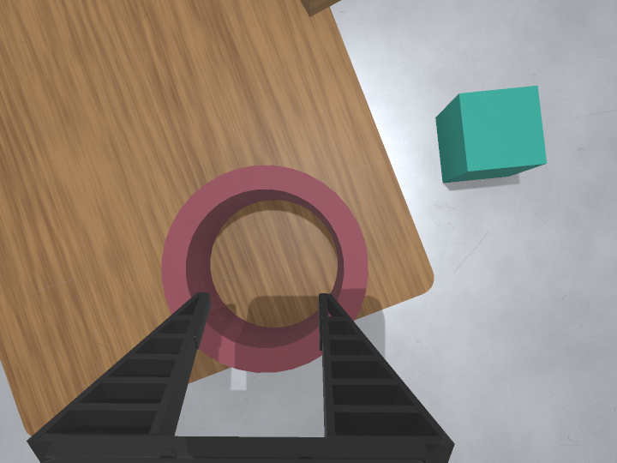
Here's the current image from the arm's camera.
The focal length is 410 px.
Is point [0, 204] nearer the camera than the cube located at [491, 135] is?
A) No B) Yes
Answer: A) No
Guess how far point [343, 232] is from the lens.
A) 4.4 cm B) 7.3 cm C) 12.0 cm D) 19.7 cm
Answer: D) 19.7 cm
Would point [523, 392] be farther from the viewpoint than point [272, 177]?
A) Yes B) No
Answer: A) Yes
